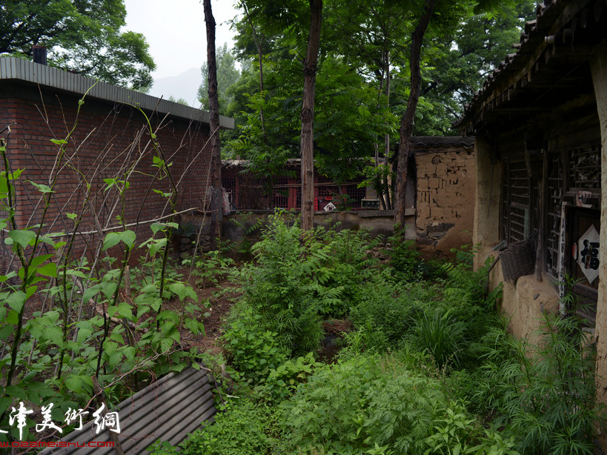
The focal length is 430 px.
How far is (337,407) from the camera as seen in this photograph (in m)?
3.61

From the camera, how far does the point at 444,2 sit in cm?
883

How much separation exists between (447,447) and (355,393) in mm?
934

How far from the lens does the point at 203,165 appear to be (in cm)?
1242

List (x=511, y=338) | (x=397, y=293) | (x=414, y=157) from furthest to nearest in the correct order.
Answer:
1. (x=414, y=157)
2. (x=397, y=293)
3. (x=511, y=338)

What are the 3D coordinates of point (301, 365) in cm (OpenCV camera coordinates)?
(-2, 155, 481)

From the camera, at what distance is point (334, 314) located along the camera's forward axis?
265 inches

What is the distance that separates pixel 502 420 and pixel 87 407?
3330 millimetres

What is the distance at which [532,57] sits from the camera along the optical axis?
10.8 feet

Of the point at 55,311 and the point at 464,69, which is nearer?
the point at 55,311

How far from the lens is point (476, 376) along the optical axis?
4.44 metres

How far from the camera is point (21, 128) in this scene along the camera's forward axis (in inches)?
268

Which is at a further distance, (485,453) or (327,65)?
(327,65)

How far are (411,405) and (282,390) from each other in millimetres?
1645

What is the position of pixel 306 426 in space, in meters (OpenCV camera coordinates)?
(0.03, 1.70, 3.66)

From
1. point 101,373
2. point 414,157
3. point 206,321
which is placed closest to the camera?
point 101,373

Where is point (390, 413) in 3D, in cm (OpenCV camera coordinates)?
(65, 140, 322)

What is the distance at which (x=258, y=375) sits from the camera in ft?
15.8

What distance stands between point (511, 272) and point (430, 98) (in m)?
16.0

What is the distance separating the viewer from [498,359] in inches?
187

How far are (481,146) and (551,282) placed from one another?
138 inches

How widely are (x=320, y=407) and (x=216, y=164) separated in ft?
24.6
